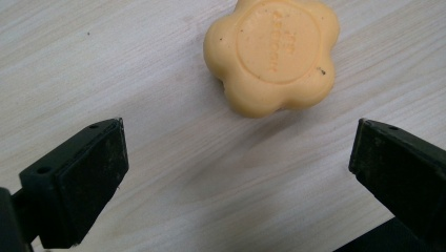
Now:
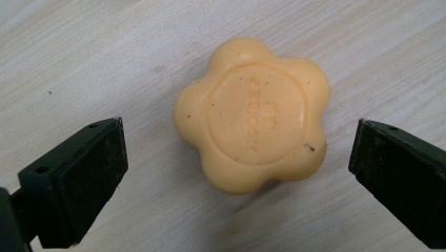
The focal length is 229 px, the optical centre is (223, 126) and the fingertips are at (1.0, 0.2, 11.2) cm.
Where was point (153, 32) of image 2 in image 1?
out of view
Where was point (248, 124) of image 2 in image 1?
[270, 48]
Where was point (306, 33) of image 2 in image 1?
out of view
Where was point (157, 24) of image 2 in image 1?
out of view
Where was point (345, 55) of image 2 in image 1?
[351, 15]
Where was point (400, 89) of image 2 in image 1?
[398, 48]
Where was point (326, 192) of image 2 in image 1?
[330, 135]
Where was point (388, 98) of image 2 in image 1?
[388, 54]
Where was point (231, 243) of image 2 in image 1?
[244, 176]
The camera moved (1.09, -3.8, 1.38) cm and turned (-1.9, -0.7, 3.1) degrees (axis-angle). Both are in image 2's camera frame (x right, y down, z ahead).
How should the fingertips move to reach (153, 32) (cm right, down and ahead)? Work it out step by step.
Same point in image 1: out of view, so can't triangulate
Depth by eye ≈ 12.2 cm
Right of the camera = (x - centre x) · depth / focal length = (153 - 223) · 12.2 / 229 = -3.7 cm
Down from the camera = (y - centre y) · depth / focal length = (32 - 126) · 12.2 / 229 = -5.0 cm
From the fingertips = (right, down, depth) - fingertips = (-3.7, -5.0, 12.2) - (1.0, 0.2, 11.2) = (-4.7, -5.2, 1.0) cm
Is that point where the fingertips would close? no
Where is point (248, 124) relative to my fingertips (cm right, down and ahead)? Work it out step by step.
Same point in image 1: (270, 48)
Lens distortion: small
Without the rotation = (270, 48) rotated by (1.9, 0.7, -3.1) degrees = (269, 37)
Parallax in y = 37 - 124 = -87 px
Pixels from centre = 37 - 126 = -89 px
Depth = (focal length · move down - pixels from centre · move ahead) / parallax = (229 · (-3.8) - (-89) · 1.38) / (-87) = (-870.2 - (-122.82)) / (-87) = -747.38 / (-87) = 8.6 cm
Right of the camera = (x - centre x) · depth / focal length = (248 - 223) · 8.6 / 229 = 0.9 cm
Down from the camera = (y - centre y) · depth / focal length = (124 - 126) · 8.6 / 229 = -0.1 cm
From the fingertips = (right, down, depth) - fingertips = (0.9, -0.1, 8.6) - (1.0, 0.2, 11.2) = (-0.1, -0.3, -2.6) cm
Is that point where the fingertips would close? maybe
